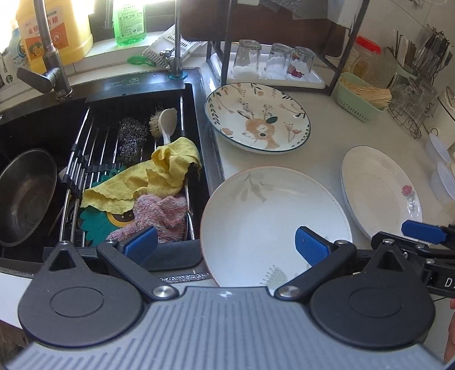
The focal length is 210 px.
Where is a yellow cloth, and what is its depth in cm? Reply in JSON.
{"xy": [159, 176], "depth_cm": 32.3}
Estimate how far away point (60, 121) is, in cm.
38.8
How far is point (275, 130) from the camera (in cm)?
35.4
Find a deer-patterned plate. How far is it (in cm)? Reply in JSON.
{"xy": [257, 116], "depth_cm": 36.7}
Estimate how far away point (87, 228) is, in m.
0.30
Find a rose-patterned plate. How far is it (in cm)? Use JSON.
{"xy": [380, 190], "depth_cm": 31.2}
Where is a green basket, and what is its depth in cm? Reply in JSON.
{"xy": [361, 96], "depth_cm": 40.5}
